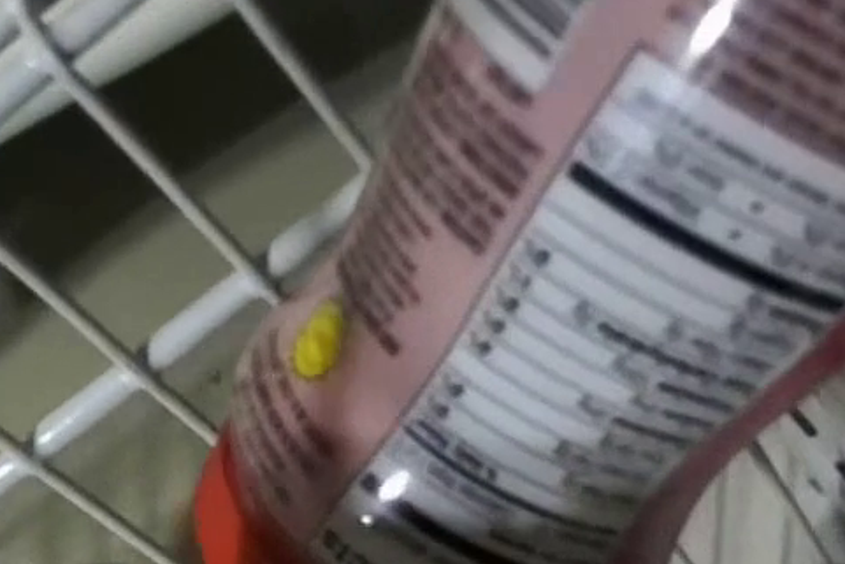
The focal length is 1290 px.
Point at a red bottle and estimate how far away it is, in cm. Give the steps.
Location: (619, 267)
Edges: (424, 32), (809, 391)
Apparent span = √((809 - 424)² + (391 - 32)²) = 526 px
Actual span ≈ 6.3 cm
Depth = focal length × actual span / apparent span = 1290 × 6.3 / 526 = 15.5 cm
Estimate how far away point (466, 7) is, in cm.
14.9
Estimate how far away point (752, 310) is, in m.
0.142
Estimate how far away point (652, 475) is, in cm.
16.1
